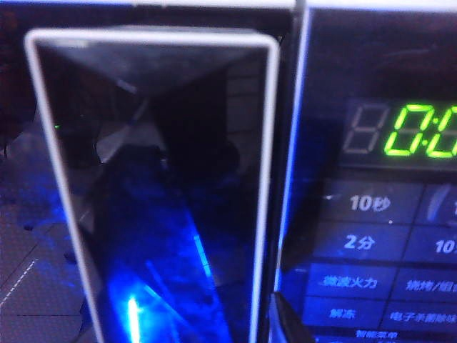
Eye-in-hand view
the handle at (158,179) vert. offset from the gripper axis, wrist cam: 2.0 in up.
camera depth of the handle at (158,179): 2.2 in.
